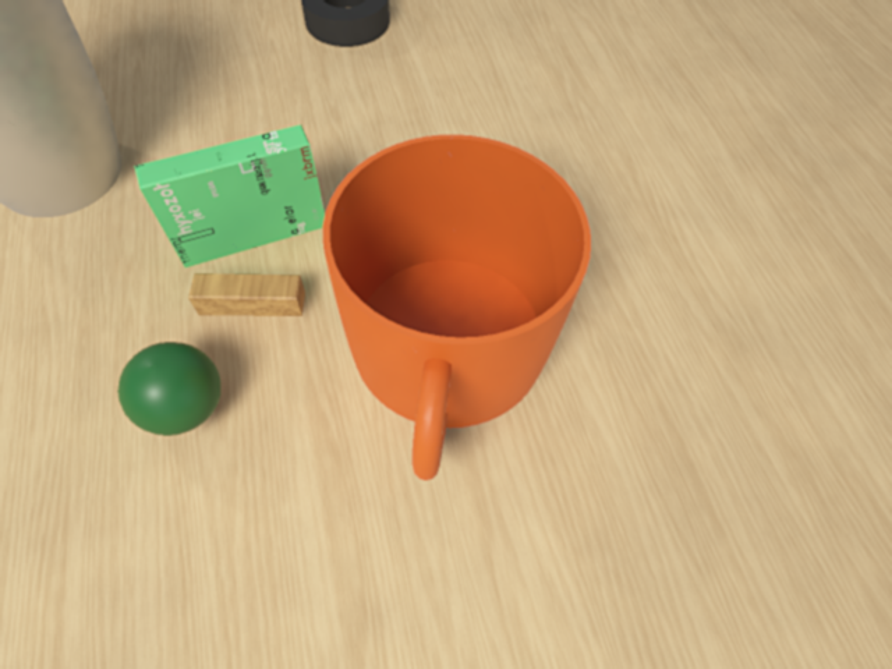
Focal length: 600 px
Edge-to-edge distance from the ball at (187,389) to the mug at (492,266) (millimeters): 56
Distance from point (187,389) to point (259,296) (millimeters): 61
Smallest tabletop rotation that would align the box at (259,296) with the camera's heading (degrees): 86
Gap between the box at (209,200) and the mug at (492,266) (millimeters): 44
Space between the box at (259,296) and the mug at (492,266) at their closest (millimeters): 25
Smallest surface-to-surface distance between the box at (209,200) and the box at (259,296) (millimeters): 18
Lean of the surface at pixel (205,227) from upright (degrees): 0
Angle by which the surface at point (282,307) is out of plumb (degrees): 0
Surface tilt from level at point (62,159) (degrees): 83
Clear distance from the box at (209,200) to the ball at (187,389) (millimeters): 58
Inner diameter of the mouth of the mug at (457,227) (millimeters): 94
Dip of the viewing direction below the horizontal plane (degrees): 60
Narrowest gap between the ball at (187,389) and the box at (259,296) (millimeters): 28
